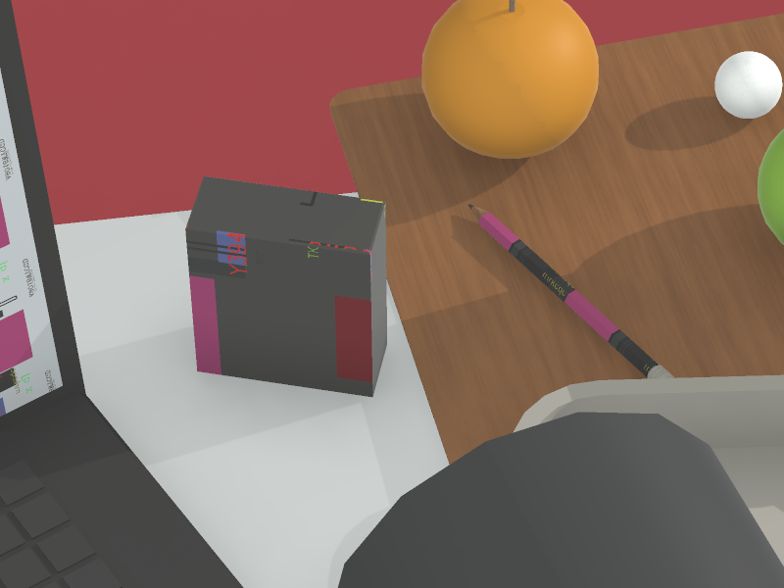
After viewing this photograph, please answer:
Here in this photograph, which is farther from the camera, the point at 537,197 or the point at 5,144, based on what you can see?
the point at 537,197

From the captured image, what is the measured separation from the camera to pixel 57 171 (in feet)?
5.474

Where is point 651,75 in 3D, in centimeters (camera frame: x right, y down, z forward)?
(11.2, -9.4, 128.0)

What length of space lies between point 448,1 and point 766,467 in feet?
1.809

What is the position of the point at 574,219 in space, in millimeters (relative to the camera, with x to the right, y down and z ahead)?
(75, -31, 1221)

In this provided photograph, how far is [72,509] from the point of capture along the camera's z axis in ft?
3.626

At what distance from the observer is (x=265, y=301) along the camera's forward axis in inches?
44.40

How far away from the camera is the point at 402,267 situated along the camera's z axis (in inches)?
47.39

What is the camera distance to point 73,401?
1.141 meters

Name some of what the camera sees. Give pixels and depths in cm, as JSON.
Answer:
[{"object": "pencil", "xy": [569, 295], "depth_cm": 118.2}]

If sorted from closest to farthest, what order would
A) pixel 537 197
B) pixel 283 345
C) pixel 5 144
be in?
pixel 5 144 < pixel 283 345 < pixel 537 197

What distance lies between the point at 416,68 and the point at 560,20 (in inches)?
17.48

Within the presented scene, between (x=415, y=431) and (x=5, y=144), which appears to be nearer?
(x=5, y=144)

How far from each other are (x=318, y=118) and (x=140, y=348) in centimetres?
50.9

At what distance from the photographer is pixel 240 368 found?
3.805ft

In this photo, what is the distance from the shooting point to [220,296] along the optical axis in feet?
3.710

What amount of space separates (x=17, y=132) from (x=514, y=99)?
0.234m

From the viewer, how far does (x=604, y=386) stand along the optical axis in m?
1.111
